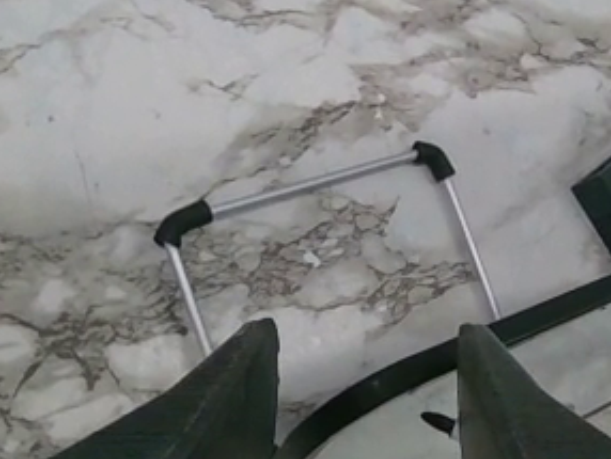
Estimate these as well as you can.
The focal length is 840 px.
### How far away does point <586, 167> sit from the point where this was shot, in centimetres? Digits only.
47.0

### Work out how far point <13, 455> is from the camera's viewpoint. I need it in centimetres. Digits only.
31.9

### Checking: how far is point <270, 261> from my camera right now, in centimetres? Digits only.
37.9

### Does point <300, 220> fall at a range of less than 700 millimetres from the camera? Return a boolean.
True

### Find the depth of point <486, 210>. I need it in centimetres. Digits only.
43.3

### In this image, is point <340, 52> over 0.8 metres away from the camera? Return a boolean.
False

